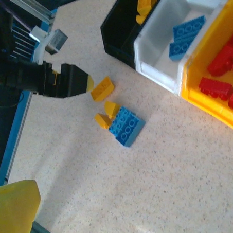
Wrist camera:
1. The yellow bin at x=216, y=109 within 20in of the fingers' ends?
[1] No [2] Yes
2
